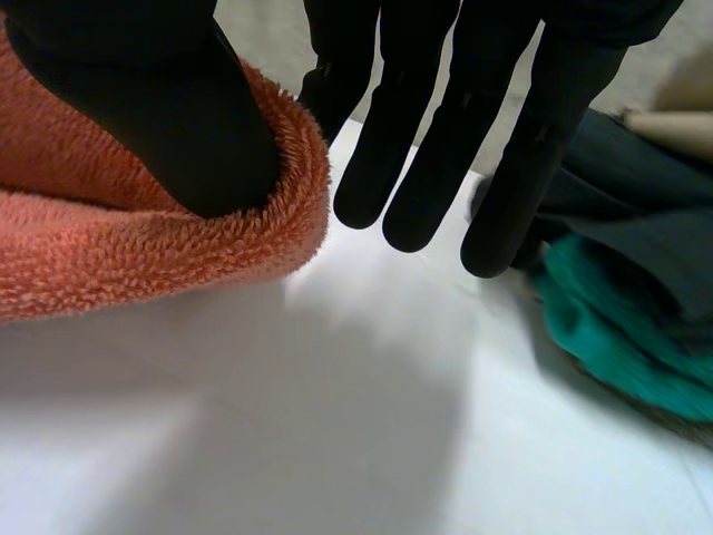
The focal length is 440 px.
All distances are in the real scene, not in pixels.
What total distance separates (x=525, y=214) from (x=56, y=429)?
0.144m

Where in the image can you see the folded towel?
[111, 256]

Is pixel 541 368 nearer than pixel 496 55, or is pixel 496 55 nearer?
pixel 496 55

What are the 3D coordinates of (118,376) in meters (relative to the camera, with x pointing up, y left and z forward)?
(-0.037, 0.076, 0.142)

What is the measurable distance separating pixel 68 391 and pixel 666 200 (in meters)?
0.234

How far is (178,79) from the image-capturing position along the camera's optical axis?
2.49 inches

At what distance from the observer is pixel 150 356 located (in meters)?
0.153

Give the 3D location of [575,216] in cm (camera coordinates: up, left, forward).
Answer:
(2.3, -10.9, 21.4)

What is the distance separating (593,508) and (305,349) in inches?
4.88

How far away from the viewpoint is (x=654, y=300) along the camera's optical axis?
0.596 ft

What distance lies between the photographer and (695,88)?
18.6 cm

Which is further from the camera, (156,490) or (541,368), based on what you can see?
(541,368)

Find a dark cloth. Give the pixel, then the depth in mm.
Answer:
(635, 212), 192 mm

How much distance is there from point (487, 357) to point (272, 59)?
57.1 centimetres

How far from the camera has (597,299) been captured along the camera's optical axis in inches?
7.78

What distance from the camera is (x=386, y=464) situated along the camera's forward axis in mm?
148

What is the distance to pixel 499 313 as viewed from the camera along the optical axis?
10.41 inches

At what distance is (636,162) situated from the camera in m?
0.188

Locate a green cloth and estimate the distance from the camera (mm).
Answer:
(624, 323), 190 mm

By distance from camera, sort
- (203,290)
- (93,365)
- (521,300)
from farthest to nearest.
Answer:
1. (521,300)
2. (203,290)
3. (93,365)
